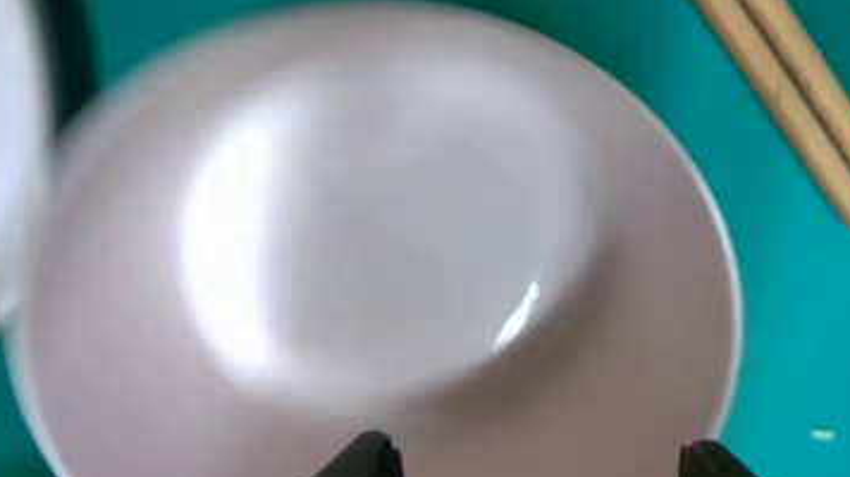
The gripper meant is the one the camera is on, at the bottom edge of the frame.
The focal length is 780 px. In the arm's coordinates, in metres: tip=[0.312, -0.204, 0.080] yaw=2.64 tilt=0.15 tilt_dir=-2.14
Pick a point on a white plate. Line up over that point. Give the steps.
White plate: pixel (387, 232)
Going straight down, the gripper lands at: (533, 249)
Offset right in the picture ~ -0.031 m
Offset up in the picture ~ 0.003 m
Picture right, in the arm's axes = (cos(yaw), sin(yaw)) = (cos(2.64), sin(2.64)) = (-0.877, 0.481)
Picture up, in the arm's axes = (-sin(yaw), cos(yaw)) = (-0.481, -0.877)
Move = offset right * picture right + offset up * picture up = -0.031 * (-0.877, 0.481) + 0.003 * (-0.481, -0.877) = (0.026, -0.018) m
Goal = tip + move = (0.312, -0.204) + (0.026, -0.018) = (0.338, -0.222) m
Distance to move = sqrt(0.026**2 + (-0.018)**2) = 0.032 m
Lined up to begin with (within 0.02 m)? 0.032 >= 0.02, so no
